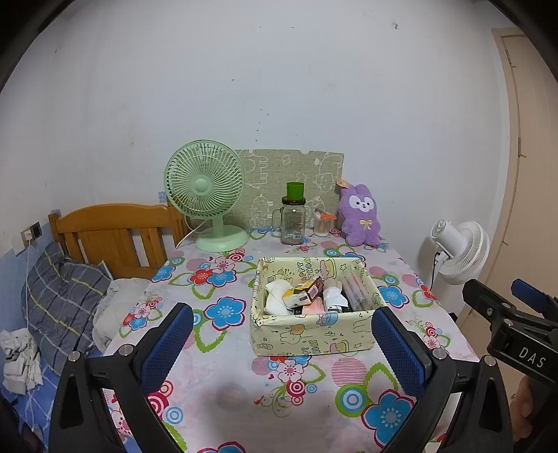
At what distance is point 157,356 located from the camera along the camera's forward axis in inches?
2.65

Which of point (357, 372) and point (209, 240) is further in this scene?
point (209, 240)

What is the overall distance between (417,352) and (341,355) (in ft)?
0.941

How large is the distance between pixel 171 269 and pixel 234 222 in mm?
322

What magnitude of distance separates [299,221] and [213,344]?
0.435m

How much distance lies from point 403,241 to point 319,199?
43.7 cm

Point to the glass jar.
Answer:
(293, 219)

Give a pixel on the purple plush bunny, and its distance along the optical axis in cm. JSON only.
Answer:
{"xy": [359, 216], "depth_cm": 65.6}

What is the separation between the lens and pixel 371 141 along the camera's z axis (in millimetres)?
662

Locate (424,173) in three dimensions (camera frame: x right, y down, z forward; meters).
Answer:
(0.593, -0.290, 0.709)

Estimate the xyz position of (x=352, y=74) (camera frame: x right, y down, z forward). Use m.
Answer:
(0.248, -0.593, 0.549)

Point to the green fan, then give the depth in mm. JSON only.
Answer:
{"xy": [206, 192], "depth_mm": 498}

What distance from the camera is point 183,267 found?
540mm

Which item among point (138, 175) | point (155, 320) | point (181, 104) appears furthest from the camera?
point (138, 175)

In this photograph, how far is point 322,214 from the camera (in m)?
0.686

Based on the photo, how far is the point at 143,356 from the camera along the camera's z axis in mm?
61

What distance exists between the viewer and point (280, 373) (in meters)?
0.282

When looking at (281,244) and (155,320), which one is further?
(281,244)

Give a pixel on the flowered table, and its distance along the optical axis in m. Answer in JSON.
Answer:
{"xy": [216, 369], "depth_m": 0.281}

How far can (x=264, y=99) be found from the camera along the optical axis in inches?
23.37

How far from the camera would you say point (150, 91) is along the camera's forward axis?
0.531 meters
